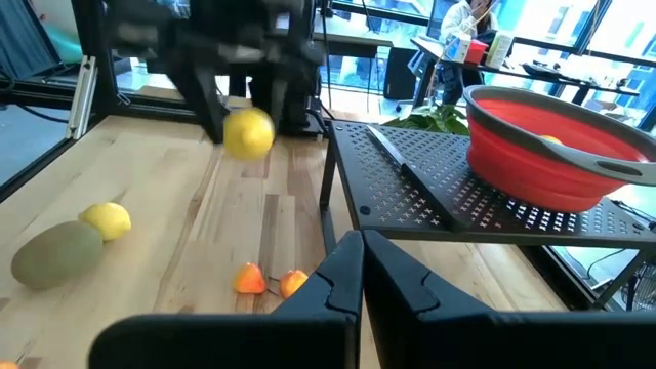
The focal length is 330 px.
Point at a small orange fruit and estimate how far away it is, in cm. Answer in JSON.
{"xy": [249, 281], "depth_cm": 34.7}
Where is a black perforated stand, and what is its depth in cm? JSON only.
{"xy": [391, 209], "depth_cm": 29.7}
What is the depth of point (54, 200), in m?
0.42
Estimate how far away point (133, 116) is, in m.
0.65
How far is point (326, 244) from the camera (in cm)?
44.2
